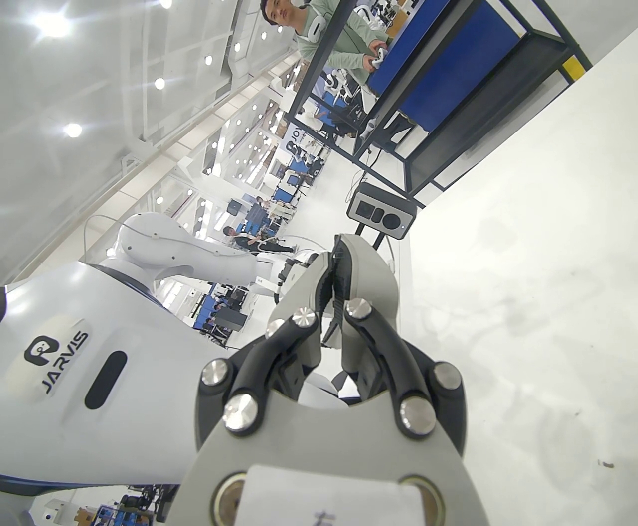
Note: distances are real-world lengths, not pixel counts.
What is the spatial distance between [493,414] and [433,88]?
148.6 cm

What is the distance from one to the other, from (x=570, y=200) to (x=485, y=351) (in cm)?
21.9

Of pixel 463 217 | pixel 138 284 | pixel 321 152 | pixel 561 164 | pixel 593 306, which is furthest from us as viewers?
pixel 321 152

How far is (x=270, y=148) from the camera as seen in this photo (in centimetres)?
614.9

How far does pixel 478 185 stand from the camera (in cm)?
44.7

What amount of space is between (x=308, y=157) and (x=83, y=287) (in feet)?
18.852

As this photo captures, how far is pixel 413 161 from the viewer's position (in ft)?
4.386

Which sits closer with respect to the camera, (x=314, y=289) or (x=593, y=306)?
(x=314, y=289)

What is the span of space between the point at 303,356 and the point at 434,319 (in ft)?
1.200

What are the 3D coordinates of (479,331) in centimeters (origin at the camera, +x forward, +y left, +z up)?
(31.9, -20.4, -10.9)

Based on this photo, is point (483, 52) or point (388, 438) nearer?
point (388, 438)

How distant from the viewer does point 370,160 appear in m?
3.215

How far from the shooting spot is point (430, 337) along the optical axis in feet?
1.252

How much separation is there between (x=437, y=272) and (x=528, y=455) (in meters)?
0.273

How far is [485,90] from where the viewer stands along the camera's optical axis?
1037 mm

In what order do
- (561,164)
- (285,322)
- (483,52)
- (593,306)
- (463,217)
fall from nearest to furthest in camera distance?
(285,322) → (593,306) → (561,164) → (463,217) → (483,52)

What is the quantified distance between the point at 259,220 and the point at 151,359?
5.271 m

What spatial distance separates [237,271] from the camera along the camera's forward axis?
0.542 metres

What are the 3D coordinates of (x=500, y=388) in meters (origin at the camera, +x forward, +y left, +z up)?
(0.265, -0.197, -0.158)

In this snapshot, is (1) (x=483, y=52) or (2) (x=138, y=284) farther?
(1) (x=483, y=52)

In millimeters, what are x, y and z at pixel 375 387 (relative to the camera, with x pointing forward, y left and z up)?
(75, -15, -43)

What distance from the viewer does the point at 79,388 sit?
0.242 m

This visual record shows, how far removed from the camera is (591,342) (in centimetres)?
21.3
